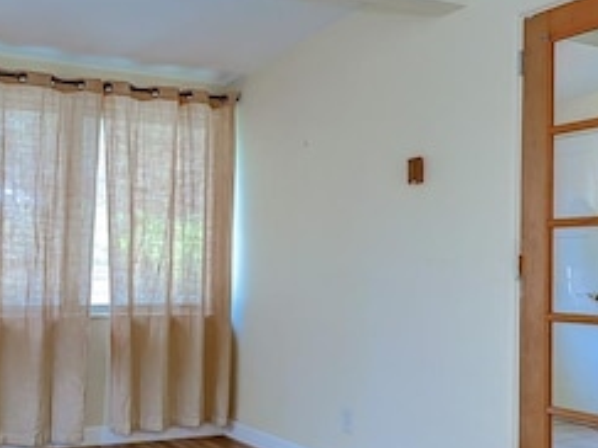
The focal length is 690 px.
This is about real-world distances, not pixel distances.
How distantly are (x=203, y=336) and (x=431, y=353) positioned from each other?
1767 millimetres

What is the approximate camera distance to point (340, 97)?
4081 millimetres

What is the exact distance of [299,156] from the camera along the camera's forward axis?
172 inches

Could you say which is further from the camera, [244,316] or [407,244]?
[244,316]

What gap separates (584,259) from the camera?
302 cm

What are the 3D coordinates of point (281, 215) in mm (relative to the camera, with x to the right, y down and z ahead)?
(-143, -51, 4469)

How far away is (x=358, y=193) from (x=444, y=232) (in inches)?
24.7

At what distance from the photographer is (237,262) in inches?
192

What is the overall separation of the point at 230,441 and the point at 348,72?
8.25 feet

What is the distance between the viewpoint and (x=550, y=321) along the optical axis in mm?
3059

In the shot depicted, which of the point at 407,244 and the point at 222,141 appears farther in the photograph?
the point at 222,141

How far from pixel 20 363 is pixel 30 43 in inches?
76.5

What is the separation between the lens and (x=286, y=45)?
4.43 meters

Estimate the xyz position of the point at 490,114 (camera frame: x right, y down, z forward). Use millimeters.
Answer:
(778, -465, 3270)

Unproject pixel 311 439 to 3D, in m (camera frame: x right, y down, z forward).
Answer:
(0.04, 1.26, 4.11)

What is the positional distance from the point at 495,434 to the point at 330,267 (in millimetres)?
1280

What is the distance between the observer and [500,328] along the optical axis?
10.4ft

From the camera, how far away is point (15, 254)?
13.0ft

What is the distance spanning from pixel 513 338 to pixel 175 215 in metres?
2.29

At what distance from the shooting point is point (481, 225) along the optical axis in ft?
10.8
